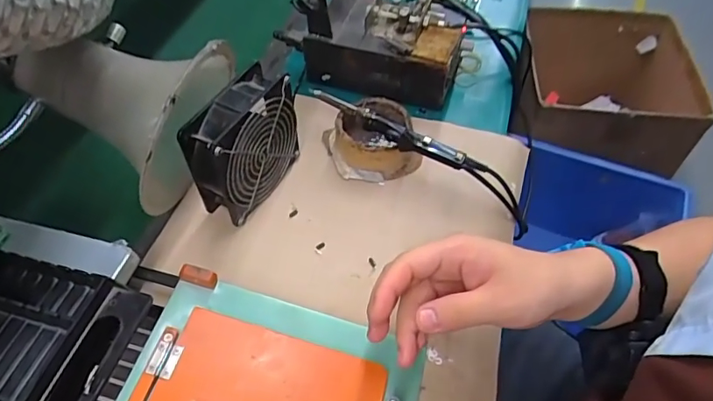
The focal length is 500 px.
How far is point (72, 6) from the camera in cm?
34.4

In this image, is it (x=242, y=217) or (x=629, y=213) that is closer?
(x=242, y=217)

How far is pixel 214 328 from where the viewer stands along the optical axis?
396mm

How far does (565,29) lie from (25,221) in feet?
4.12

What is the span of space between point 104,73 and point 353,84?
0.923ft

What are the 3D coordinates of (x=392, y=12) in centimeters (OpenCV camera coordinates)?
(4.3, -22.0, 58.5)

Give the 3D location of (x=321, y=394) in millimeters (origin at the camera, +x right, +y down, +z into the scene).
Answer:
(-26, 148, 380)

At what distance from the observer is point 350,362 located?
39.6 centimetres

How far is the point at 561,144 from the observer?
1139mm

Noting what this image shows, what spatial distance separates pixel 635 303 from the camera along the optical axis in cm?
40.4

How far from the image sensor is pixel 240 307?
422 millimetres

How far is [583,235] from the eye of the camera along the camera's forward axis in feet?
3.82

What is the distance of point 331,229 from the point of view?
1.658 ft

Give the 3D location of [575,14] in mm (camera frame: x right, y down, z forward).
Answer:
(558, -474, 1271)

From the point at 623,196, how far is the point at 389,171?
0.81m

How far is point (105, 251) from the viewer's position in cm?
43.3

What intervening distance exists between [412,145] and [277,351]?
0.784ft

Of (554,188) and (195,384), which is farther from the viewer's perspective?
(554,188)

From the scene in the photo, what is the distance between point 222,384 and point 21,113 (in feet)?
1.03

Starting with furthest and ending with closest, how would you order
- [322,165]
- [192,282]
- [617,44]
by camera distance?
[617,44] > [322,165] > [192,282]

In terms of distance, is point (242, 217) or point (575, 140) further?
point (575, 140)

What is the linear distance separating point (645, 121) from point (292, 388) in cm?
105.7

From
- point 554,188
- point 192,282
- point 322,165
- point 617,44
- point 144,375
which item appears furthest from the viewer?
point 617,44
